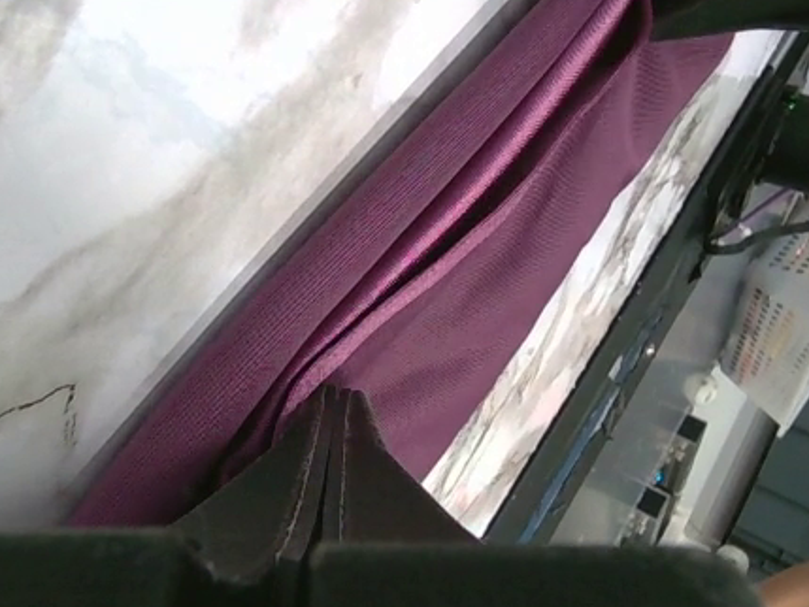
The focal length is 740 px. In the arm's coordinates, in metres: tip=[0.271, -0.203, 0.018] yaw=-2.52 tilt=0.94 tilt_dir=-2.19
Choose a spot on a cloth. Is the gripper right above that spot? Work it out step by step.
Cloth: pixel (410, 298)
Going straight down, the gripper lands at: (309, 391)
Gap right in the picture ~ 0.025 m
Gap up in the picture ~ 0.013 m
Picture right, in the arm's axes = (cos(yaw), sin(yaw)) = (cos(-2.52), sin(-2.52)) = (-0.813, -0.582)
Picture up, in the arm's axes = (-sin(yaw), cos(yaw)) = (0.582, -0.813)
Move = gap right * picture right + gap up * picture up = 0.025 * (-0.813, -0.582) + 0.013 * (0.582, -0.813) = (-0.013, -0.025) m
Target = tip + move = (0.271, -0.203) + (-0.013, -0.025) = (0.258, -0.228) m
Distance to move = sqrt((-0.013)**2 + (-0.025)**2) = 0.028 m
Lined up (within 0.02 m)? 0.028 >= 0.02, so no
